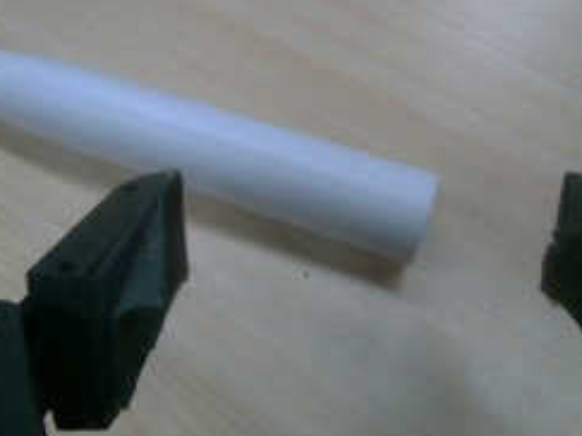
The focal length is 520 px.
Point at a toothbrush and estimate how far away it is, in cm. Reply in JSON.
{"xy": [350, 195], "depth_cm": 14.0}
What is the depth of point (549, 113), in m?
0.180
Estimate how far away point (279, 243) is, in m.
0.153
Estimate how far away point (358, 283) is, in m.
0.147
